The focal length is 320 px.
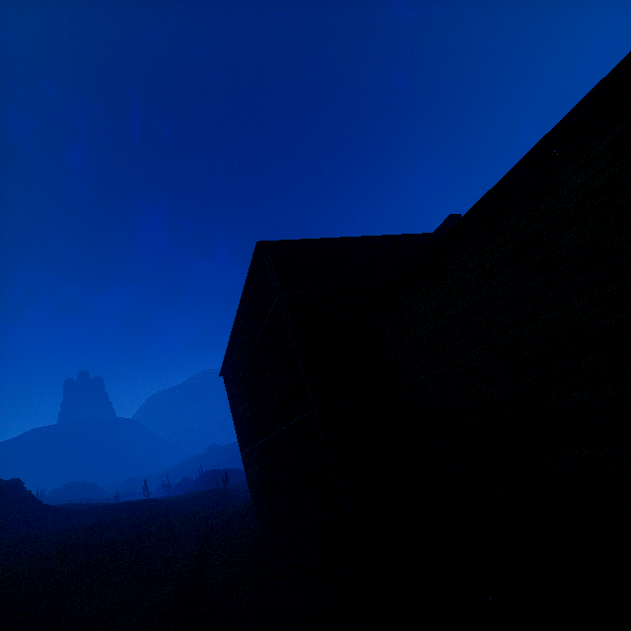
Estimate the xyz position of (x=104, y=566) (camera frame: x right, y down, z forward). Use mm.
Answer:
(-12087, 14340, 18031)

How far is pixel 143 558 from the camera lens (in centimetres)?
2005

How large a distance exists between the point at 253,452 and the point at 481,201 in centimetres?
1770

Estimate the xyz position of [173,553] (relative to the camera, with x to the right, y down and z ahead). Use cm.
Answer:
(-967, 1617, 2142)

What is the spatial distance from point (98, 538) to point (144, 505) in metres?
15.4

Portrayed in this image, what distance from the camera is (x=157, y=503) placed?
1657 inches

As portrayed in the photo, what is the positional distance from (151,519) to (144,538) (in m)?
11.0

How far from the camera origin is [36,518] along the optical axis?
3466 cm

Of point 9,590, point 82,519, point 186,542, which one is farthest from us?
point 82,519

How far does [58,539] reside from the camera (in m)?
27.3

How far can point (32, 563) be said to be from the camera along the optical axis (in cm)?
1773

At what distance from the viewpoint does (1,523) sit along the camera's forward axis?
3209cm

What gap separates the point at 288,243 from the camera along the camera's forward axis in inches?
468

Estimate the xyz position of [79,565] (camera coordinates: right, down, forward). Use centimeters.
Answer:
(-1319, 1396, 1762)

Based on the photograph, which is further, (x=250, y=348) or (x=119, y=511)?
(x=119, y=511)

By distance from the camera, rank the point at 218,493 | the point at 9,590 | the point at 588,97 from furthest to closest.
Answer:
the point at 218,493
the point at 9,590
the point at 588,97

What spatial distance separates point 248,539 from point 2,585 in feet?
37.8

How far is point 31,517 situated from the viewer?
3447 centimetres

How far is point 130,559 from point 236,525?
8.62 m

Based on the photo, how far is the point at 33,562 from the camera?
17.9 metres

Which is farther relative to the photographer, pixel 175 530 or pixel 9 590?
pixel 175 530

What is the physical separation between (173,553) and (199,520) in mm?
9699

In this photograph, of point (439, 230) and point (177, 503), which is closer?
point (439, 230)
